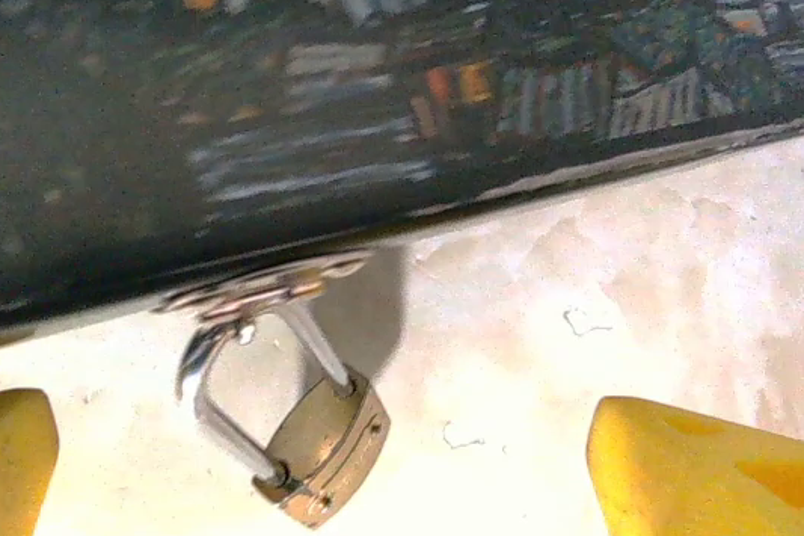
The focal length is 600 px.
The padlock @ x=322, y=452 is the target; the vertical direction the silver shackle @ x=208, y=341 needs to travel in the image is down.
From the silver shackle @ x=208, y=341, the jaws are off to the right as seen in the photo.
